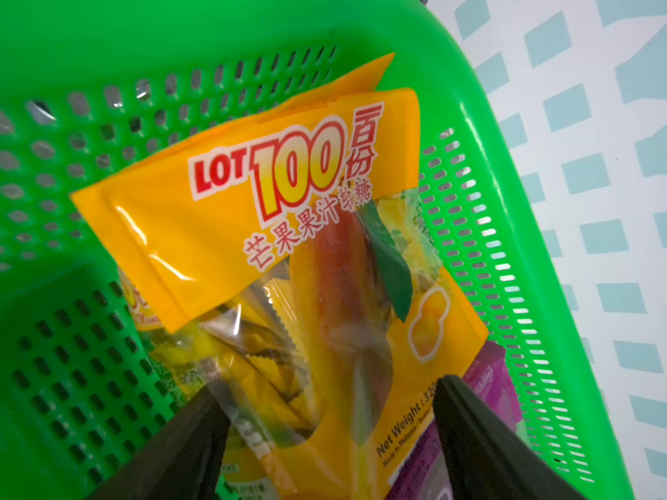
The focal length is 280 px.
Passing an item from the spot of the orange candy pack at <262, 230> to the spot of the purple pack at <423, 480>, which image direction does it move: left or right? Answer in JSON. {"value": "right"}
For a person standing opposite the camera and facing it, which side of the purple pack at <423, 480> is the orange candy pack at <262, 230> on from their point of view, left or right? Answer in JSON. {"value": "right"}
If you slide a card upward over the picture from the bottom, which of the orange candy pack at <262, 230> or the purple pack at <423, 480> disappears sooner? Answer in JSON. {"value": "the purple pack"}
